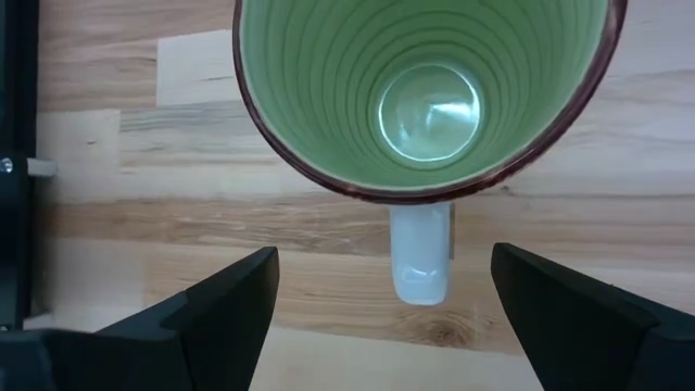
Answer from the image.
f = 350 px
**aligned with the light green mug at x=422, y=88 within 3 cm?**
no

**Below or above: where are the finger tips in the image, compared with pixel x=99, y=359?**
above

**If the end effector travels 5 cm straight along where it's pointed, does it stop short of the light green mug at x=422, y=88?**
yes

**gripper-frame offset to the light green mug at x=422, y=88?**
right: 2.4 cm, up: 4.8 cm and forward: 8.0 cm

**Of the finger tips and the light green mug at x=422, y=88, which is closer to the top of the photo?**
the light green mug at x=422, y=88

